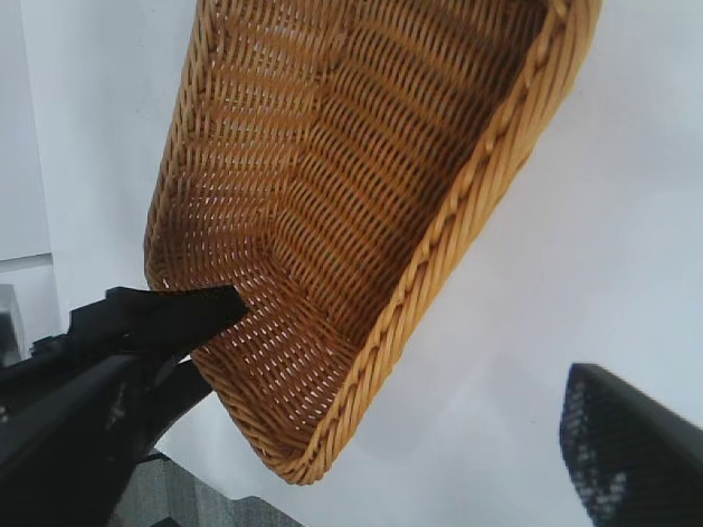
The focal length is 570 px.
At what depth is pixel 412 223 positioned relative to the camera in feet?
1.062

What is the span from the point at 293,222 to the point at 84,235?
0.343 m

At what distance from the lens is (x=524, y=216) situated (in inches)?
11.11

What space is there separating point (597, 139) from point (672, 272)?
0.065 m

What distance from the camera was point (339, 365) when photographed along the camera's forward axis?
13.82 inches

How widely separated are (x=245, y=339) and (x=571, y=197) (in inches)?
7.84

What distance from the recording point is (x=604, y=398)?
10.6 centimetres

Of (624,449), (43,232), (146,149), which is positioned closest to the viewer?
(624,449)

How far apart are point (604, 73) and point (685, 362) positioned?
0.420 feet

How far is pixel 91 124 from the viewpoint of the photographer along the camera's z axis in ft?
1.871

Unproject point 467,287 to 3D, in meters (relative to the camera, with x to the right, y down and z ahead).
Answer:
(0.063, 0.013, 0.312)

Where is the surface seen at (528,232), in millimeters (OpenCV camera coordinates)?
(87, -15, 282)

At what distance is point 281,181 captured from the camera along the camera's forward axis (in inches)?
14.87

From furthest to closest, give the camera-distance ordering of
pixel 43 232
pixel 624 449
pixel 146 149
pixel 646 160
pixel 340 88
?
1. pixel 43 232
2. pixel 146 149
3. pixel 340 88
4. pixel 646 160
5. pixel 624 449

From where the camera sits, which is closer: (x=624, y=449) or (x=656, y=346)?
(x=624, y=449)

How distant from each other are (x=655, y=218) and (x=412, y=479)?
0.216 m

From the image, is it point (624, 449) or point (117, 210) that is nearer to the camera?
point (624, 449)

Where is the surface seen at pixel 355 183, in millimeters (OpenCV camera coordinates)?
(3, -48, 346)

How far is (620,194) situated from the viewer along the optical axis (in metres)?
0.251

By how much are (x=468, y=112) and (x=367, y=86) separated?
68 mm

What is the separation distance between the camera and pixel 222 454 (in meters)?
0.513

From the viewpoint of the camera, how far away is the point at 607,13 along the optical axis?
24.0 cm
